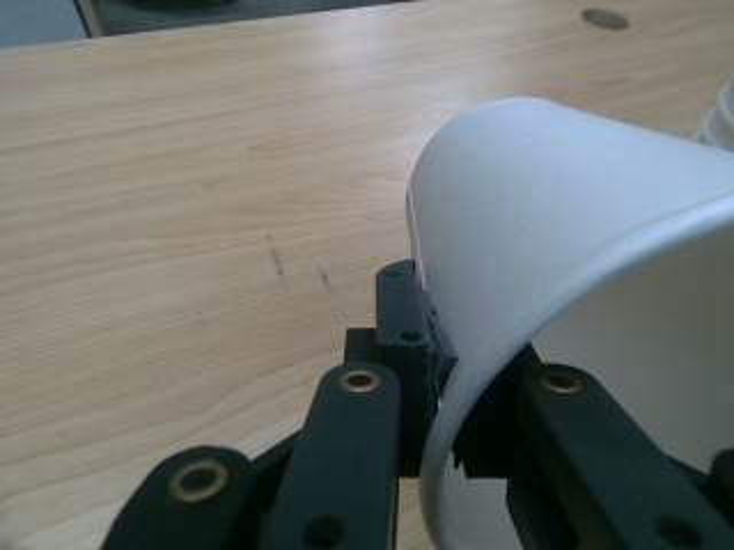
<question>Is the point at [682, 395] more in the foreground than the cup at [602, 264]? Yes or no?</question>
<answer>No.</answer>
<question>Hey, which is nearer the camera, the point at [8, 289] or the point at [269, 422]?</question>
<answer>point at [269, 422]</answer>
<question>Is the gap between the camera and the point at [193, 40] smaller than 70 cm? Yes or no?</question>
<answer>Yes.</answer>
<question>How far away from the viewer does the point at [668, 374] sit? (Unit: cm) Number only.</question>
<answer>14.2</answer>
<question>Camera-to-point at [196, 85] range? (Unit: cm) Number only.</question>
<answer>36.5</answer>
<question>What's the camera depth reading for the point at [35, 372]? (Unit: cm) Number only.</question>
<answer>21.5</answer>
<question>Please compute the straight-line distance between the cup at [602, 264] and the point at [8, 289]. (Unit: cm) Number only.</question>
<answer>27.0</answer>
